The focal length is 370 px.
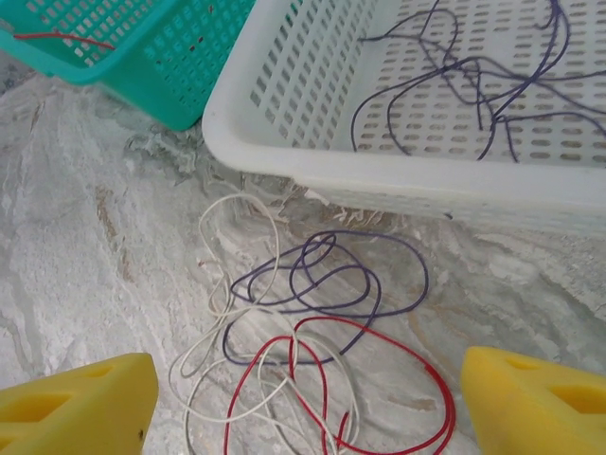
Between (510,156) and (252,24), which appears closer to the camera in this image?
(252,24)

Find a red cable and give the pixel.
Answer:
(57, 36)

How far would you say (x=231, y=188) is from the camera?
0.301m

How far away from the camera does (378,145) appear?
26.5 centimetres

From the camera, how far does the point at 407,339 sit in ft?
0.682

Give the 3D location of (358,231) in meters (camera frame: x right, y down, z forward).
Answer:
(0.036, 0.003, 0.247)

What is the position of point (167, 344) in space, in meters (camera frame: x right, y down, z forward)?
(-0.095, 0.081, 0.255)

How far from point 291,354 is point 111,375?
15.8cm

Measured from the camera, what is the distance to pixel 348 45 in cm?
28.0

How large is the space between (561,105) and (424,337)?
0.566 ft

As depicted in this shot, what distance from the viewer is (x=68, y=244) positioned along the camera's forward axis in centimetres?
33.3

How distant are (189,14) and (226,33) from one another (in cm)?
4.5

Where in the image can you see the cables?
(304, 362)

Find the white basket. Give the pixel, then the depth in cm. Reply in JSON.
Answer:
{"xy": [379, 174], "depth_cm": 13.7}

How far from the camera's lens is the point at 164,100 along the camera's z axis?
11.94 inches

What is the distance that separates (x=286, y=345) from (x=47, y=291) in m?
0.227

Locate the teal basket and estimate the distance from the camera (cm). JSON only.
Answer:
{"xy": [161, 57], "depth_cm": 27.4}

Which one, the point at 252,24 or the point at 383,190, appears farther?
the point at 252,24

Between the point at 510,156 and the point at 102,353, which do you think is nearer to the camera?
the point at 510,156

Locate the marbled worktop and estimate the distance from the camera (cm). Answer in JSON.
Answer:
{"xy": [85, 237], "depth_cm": 33.0}

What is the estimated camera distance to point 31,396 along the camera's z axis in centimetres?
7.1

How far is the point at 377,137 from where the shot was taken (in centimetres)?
26.8
